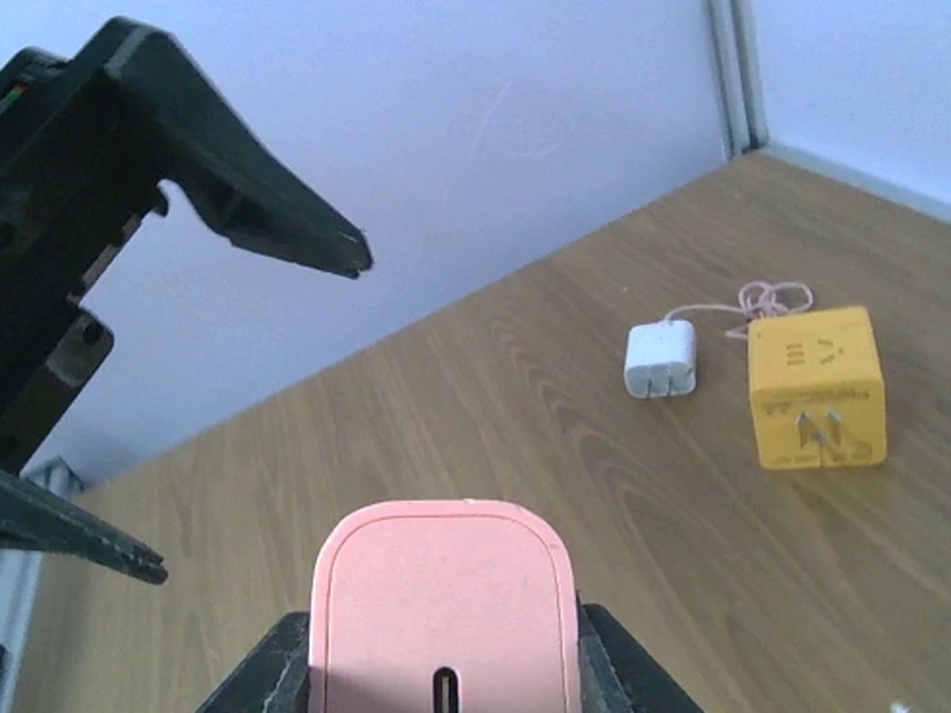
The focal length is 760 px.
What's the grasp width for the white plug? (in centimetres)
Answer:
Close to 4.1 centimetres.
Estimate how far from the lens the white plug is. (in centimetres)
Answer:
It's 46.7 centimetres away.
